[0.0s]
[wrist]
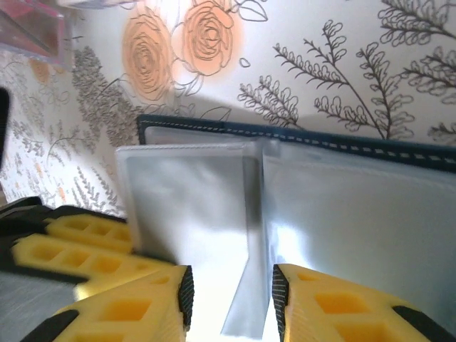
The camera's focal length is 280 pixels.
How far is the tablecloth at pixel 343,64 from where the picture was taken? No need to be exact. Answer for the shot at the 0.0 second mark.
about 3 in
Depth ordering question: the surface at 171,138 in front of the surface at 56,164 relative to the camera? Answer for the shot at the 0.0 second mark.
yep
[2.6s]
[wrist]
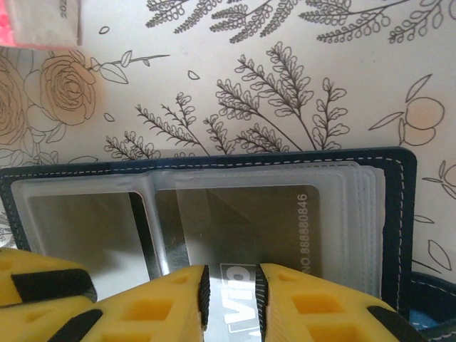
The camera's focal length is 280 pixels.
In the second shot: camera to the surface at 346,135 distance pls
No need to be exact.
about 3 in
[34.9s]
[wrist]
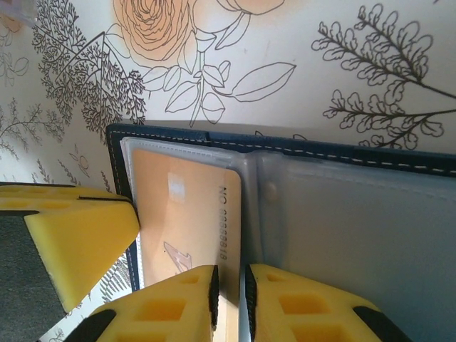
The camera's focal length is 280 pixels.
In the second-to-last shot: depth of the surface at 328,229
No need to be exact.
about 3 in
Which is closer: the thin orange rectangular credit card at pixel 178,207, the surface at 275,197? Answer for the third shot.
the surface at 275,197
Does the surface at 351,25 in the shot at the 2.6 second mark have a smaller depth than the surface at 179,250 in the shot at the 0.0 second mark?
yep
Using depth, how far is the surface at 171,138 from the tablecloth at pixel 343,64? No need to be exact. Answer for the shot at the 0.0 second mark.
about 3 in
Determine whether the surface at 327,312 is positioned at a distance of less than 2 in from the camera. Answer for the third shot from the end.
nope
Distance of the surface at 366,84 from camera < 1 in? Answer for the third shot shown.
nope
